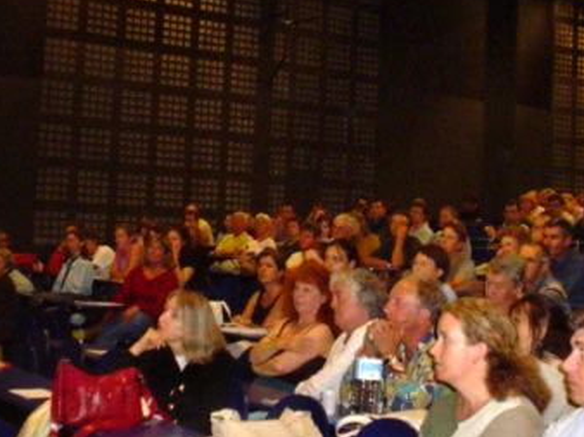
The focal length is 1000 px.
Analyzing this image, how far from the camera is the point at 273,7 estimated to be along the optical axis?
1357 cm

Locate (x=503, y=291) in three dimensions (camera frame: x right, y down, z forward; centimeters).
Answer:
(129, 44, 606)

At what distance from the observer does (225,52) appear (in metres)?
13.3

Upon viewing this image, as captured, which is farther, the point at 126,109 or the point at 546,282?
the point at 126,109

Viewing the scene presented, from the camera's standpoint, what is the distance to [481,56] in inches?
613

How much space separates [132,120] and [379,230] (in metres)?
3.41

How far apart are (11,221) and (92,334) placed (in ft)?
11.7

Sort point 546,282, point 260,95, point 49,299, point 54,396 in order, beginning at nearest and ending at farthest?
point 54,396 < point 546,282 < point 49,299 < point 260,95

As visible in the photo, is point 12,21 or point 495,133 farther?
point 495,133

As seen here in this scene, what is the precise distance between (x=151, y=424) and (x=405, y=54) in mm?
11532

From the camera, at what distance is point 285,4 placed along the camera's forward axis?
13665 millimetres

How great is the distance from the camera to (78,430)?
3835mm

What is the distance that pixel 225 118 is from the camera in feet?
43.6

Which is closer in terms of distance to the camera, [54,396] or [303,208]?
[54,396]

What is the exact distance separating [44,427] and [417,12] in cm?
1202

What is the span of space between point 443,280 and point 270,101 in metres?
6.58

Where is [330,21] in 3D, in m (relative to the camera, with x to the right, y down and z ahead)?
(0.55, -2.80, 14.08)

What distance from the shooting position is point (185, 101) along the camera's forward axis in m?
13.0

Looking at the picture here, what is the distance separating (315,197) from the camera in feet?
45.9

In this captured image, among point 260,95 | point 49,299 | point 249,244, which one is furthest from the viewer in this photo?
point 260,95

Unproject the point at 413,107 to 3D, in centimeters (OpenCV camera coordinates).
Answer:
(183, -166, 1489)

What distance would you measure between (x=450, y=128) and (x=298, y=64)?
9.17ft

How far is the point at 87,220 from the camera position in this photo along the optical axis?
1240 cm
